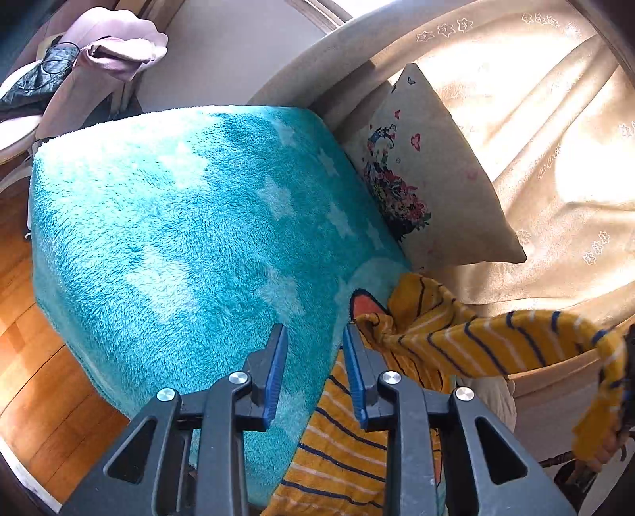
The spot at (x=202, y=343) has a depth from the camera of 6.2 inches.
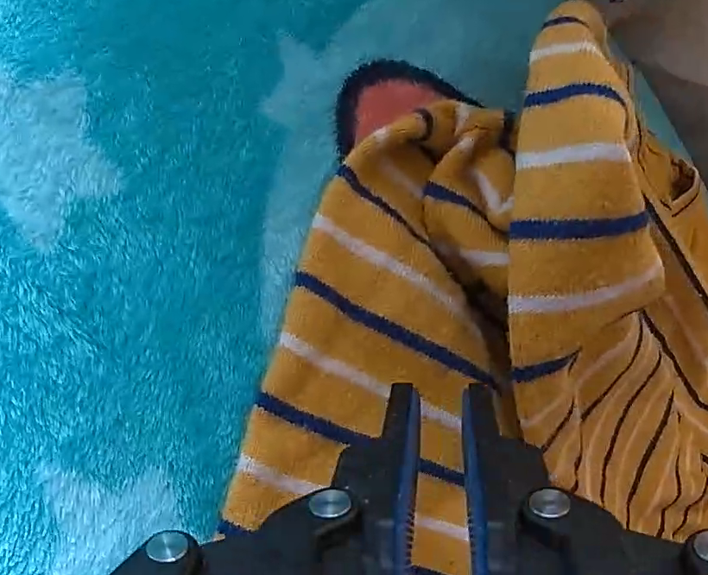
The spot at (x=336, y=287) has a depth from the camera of 6.6 inches.
